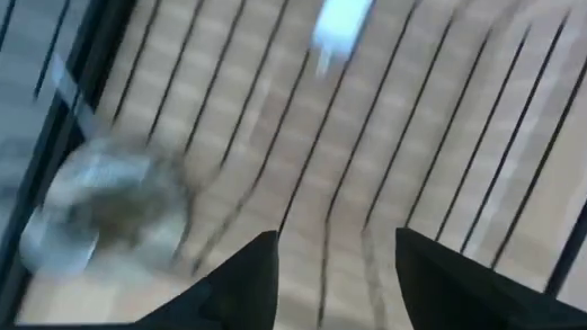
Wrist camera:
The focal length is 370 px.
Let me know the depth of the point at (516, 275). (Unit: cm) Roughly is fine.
26 centimetres
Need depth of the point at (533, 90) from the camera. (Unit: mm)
262 millimetres
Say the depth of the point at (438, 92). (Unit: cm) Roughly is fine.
26 centimetres
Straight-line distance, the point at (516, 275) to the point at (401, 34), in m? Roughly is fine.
0.20 metres
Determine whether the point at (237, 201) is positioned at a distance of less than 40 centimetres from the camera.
Yes
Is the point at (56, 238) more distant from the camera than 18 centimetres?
Yes
